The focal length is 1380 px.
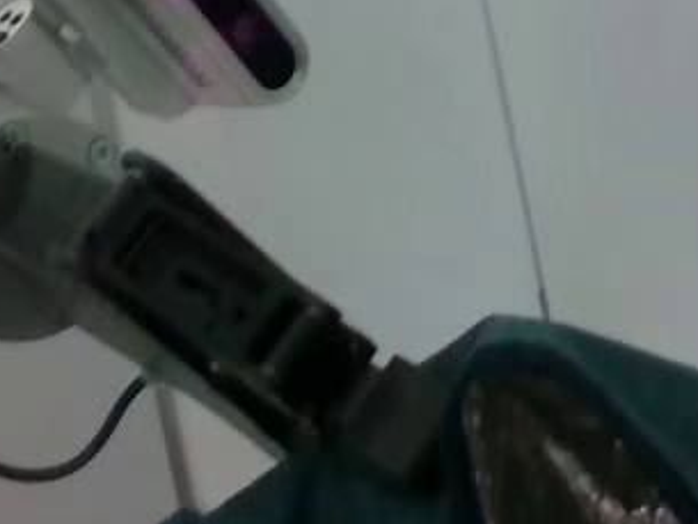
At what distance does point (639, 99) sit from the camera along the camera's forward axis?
0.555 metres

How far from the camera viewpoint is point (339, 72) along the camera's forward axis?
78.5 centimetres

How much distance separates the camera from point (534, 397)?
0.241 metres

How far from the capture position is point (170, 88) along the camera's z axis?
1.337 feet

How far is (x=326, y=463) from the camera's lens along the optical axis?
10.34 inches

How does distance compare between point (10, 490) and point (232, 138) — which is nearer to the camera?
point (232, 138)

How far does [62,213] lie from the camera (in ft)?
1.100

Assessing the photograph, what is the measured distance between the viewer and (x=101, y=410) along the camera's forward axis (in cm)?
139.8

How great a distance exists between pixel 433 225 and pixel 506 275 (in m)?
0.068

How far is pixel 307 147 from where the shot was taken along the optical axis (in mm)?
851

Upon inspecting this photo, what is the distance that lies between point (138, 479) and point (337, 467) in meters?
1.187

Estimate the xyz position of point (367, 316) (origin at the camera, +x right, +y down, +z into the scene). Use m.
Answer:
(0.011, 0.033, 0.843)

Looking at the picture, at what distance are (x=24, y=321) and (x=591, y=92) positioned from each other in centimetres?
30.7

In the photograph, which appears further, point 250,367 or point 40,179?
point 40,179

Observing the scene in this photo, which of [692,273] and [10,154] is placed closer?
[10,154]

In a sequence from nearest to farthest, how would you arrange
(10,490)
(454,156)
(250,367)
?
1. (250,367)
2. (454,156)
3. (10,490)

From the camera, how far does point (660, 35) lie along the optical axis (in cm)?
53.3

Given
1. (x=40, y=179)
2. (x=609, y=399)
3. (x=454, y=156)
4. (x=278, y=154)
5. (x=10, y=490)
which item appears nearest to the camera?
(x=609, y=399)

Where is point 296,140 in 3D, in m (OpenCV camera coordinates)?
(-0.033, -0.076, 0.862)

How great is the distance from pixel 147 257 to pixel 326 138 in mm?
538

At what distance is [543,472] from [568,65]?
1.234 ft

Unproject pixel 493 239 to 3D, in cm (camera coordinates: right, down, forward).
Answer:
(7.1, -1.1, 68.5)
